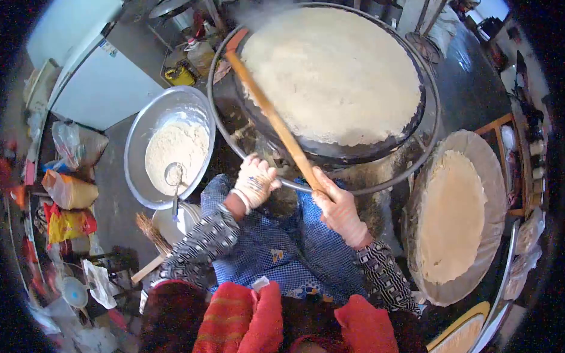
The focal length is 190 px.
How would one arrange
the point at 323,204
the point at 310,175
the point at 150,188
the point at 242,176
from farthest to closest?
1. the point at 150,188
2. the point at 242,176
3. the point at 310,175
4. the point at 323,204

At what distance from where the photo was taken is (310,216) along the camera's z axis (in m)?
0.50

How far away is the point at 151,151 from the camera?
769mm

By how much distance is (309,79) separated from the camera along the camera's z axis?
456 millimetres

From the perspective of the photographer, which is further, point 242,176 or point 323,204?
point 242,176

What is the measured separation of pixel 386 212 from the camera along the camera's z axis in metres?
0.85

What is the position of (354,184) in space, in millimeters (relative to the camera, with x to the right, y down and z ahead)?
(385, 46, 941)

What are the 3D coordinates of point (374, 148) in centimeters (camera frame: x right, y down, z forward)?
(23.8, -7.1, 43.0)

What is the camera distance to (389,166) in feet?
2.96

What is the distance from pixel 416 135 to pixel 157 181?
105.0 cm

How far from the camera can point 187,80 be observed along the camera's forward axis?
1.04 metres

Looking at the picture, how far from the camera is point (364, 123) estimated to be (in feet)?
1.41

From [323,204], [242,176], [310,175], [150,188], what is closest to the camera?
[323,204]

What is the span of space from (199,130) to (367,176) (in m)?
0.88

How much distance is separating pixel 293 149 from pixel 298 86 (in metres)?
0.20

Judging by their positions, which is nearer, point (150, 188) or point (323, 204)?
point (323, 204)

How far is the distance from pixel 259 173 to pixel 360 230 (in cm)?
26.5

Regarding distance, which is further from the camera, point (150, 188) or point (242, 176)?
point (150, 188)

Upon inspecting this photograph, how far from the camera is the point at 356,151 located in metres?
0.43

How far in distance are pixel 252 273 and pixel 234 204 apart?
181 millimetres

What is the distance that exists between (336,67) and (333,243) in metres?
0.49

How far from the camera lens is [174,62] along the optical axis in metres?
0.91

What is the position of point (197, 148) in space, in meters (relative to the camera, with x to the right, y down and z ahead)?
(-0.382, -0.128, 0.767)
